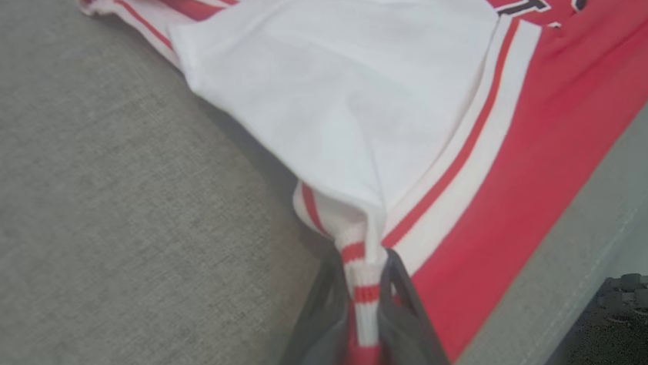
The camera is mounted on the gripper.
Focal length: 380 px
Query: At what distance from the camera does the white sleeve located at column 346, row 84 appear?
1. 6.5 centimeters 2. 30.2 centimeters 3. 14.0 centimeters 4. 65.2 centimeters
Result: 3
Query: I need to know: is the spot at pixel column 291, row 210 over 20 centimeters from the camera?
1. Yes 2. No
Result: 2
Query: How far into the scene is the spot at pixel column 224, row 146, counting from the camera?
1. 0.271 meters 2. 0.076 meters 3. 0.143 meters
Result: 3
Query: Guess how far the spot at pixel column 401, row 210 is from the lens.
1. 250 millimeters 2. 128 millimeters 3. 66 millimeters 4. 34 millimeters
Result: 2
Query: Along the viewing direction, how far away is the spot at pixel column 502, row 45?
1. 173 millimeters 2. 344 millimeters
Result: 1
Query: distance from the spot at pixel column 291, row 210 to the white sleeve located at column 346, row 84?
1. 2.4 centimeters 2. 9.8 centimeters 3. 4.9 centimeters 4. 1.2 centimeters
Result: 3
